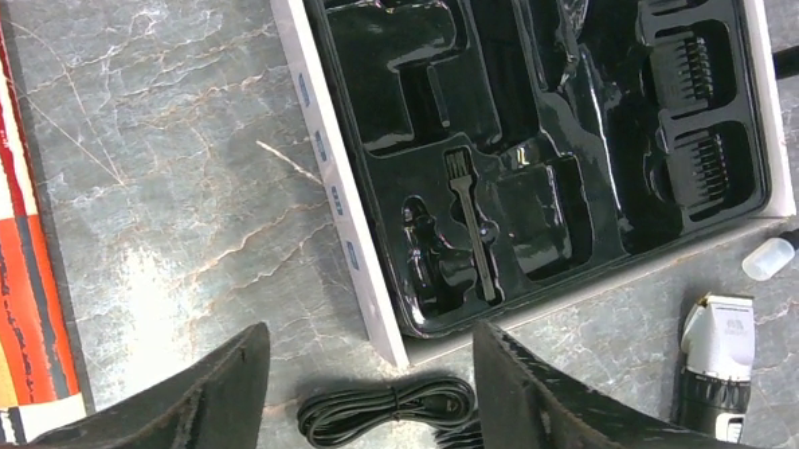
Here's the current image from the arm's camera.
Q1. If this photo were flipped left to right, which half would the part of the black moulded tray seen at [531, 118] appear in, left or right?
A1. left

Q2. Would a small rightward shift of the gripper, as seen by the wrist camera, take it away from or toward the small brush seen at [470, 213]?
A2. toward

